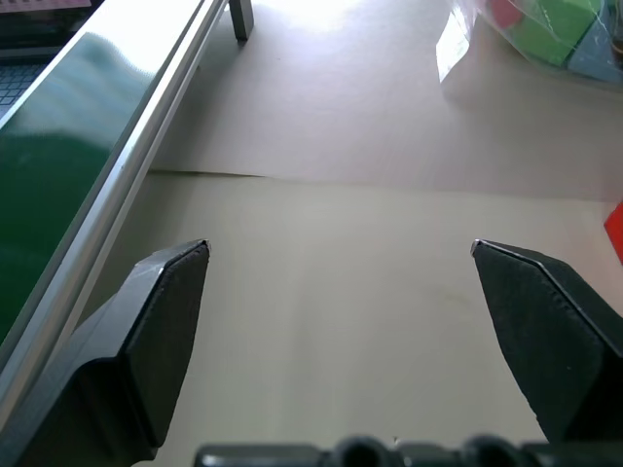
Q: So which is further, the spot at pixel (178, 301) or the spot at pixel (489, 51)? Reply in plain English.
A: The spot at pixel (489, 51), by depth.
Q: Does the spot at pixel (23, 370) fall at a range of less than 50 millimeters from the camera?
A: no
Q: Distance of the spot at pixel (272, 77) from the lens (millimeters)? Reply in plain English.
A: Close to 348 millimeters.
Q: What's the depth to the spot at pixel (603, 251) (millimeters)? Reply in plain English.
A: Close to 221 millimeters.
Q: How far is the spot at pixel (23, 370) away from the spot at pixel (272, 77) (millimeters)? Reply in plain English.
A: Somewhere around 297 millimeters.
Q: Tell me how far into the scene the spot at pixel (321, 68) sits, measured from the camera. I need it in millimeters. Reply in plain English.
A: Close to 353 millimeters.
